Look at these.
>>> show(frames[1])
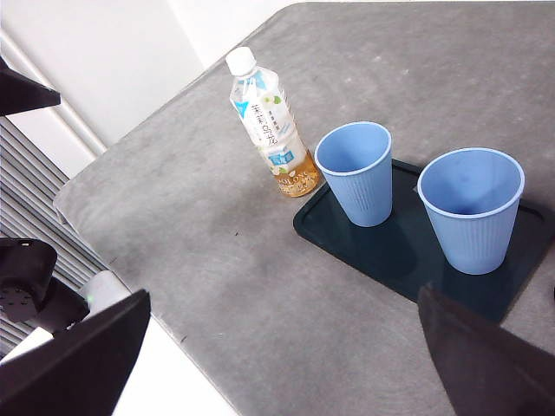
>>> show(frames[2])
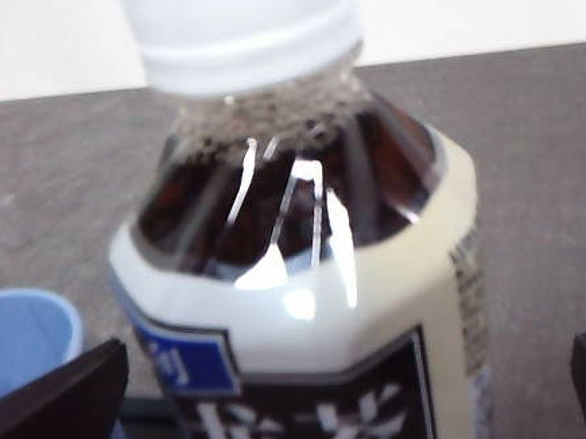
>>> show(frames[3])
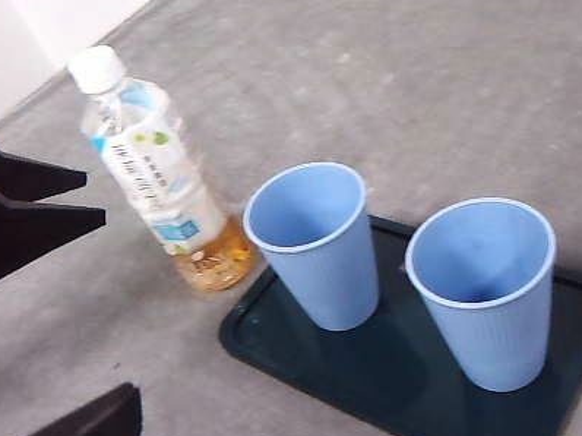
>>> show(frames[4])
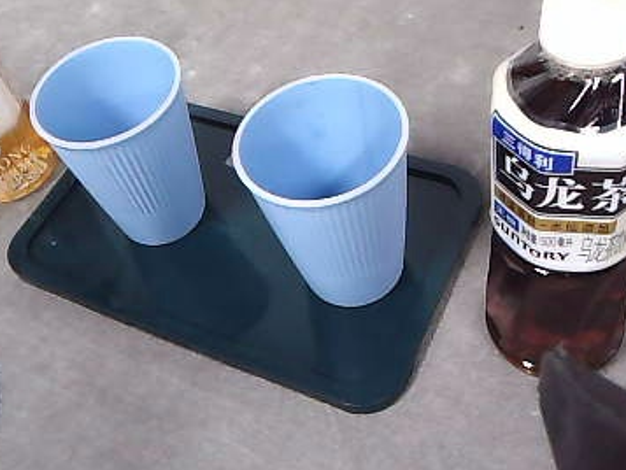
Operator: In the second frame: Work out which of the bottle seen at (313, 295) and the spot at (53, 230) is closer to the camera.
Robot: The bottle seen at (313, 295) is closest.
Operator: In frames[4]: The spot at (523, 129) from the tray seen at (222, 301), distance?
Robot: Looks like 225 millimetres.
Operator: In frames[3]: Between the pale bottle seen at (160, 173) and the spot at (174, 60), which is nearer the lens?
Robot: Going with the pale bottle seen at (160, 173).
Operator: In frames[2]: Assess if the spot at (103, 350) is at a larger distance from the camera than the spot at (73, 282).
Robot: nope
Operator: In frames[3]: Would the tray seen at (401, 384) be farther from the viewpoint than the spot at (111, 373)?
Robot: nope
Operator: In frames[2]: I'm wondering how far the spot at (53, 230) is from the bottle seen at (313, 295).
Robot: Around 422 millimetres, point to point.
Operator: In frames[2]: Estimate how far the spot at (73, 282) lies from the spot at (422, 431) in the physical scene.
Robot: Somewhere around 343 millimetres.
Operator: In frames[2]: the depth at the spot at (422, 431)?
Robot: The spot at (422, 431) sits about 102 millimetres away.
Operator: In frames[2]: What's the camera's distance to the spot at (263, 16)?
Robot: Its depth is about 84 millimetres.
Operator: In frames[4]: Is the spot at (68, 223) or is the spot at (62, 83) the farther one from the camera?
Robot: The farther one is the spot at (68, 223).
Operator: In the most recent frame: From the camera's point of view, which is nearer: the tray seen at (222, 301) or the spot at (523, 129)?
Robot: The spot at (523, 129) sits closer.
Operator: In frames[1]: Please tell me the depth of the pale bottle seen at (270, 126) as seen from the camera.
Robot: I'd say 456 millimetres.
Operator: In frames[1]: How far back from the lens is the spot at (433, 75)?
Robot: Approximately 624 millimetres.
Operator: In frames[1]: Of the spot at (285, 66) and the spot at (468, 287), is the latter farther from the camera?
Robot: nope
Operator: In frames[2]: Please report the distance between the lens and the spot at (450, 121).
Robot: About 477 millimetres.
